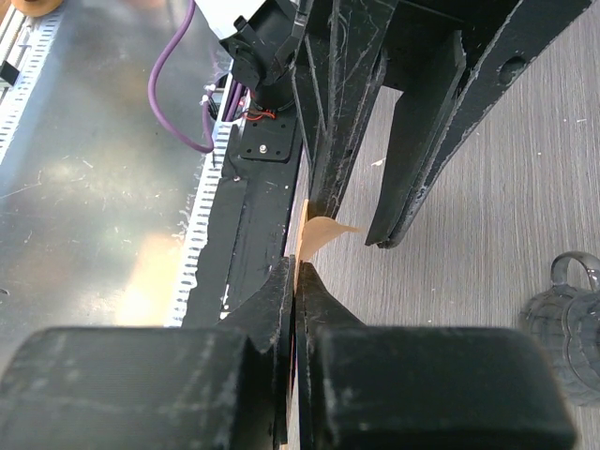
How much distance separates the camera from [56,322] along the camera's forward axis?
0.464 metres

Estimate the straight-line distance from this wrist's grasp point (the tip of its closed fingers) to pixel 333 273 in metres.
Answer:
0.284

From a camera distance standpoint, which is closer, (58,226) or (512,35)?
(512,35)

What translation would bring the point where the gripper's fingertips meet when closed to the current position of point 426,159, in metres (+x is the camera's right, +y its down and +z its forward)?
(0.049, -0.042, -0.014)

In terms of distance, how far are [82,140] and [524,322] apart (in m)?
0.626

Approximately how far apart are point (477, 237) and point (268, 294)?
373 mm

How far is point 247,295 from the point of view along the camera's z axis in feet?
1.431

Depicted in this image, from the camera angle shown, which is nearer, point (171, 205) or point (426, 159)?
point (426, 159)

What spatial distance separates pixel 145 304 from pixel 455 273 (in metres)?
0.369

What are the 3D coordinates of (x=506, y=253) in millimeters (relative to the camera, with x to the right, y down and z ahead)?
(227, 32, 403)

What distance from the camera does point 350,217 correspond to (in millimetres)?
446

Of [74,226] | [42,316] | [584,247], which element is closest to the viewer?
[584,247]

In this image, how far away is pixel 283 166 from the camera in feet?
1.577

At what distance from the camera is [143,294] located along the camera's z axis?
0.457 m

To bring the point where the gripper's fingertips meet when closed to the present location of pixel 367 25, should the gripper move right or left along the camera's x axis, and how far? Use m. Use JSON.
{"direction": "right", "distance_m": 0.023}

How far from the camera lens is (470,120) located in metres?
0.128

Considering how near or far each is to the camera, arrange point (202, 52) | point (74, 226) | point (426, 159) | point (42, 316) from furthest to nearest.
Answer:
point (202, 52), point (74, 226), point (42, 316), point (426, 159)

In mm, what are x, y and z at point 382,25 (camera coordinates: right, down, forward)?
(25, -61, 112)

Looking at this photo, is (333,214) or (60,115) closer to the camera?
(333,214)

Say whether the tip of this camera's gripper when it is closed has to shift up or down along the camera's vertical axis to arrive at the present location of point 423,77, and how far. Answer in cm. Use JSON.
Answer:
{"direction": "up", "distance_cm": 7.8}

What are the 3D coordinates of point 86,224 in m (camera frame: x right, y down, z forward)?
(-0.296, 0.000, 0.502)

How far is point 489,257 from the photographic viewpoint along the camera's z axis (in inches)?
15.95

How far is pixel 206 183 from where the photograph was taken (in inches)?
19.37

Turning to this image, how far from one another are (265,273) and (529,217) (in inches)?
12.17

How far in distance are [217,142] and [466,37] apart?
42.5 cm

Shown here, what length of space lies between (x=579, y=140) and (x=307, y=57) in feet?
1.374

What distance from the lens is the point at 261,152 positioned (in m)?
0.485
